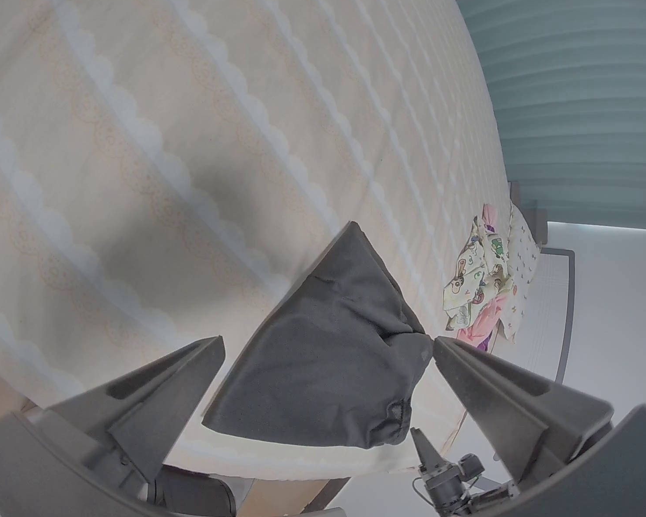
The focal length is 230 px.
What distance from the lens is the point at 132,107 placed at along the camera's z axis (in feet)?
0.305

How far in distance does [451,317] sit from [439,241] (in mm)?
200

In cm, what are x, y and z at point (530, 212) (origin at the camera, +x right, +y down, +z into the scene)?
(156.1, -30.6, 130.8)

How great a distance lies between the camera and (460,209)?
44.7cm

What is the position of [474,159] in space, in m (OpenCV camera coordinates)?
(0.413, -0.261, 0.508)

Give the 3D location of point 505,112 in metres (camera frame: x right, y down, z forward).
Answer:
(1.126, -0.863, 0.969)

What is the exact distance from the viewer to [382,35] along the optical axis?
21.8cm

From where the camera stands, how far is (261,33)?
12.8cm

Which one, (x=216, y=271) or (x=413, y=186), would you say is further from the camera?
(x=413, y=186)

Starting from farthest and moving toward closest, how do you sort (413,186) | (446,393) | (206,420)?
(446,393) > (413,186) > (206,420)

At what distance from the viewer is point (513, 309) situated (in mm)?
930

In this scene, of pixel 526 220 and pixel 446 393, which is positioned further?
pixel 526 220

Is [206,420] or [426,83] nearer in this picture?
[206,420]

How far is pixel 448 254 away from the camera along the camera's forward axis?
42.3 centimetres

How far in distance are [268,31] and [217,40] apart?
0.049 metres

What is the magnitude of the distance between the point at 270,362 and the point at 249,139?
6.89 inches

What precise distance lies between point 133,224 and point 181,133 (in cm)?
6.4

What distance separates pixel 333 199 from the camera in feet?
0.682

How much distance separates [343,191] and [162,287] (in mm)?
172

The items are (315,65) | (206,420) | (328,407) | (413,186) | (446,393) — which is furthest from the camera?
(446,393)

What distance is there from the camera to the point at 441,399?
0.607 meters

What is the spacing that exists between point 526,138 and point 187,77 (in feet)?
5.797

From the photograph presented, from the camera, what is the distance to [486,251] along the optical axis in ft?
1.594
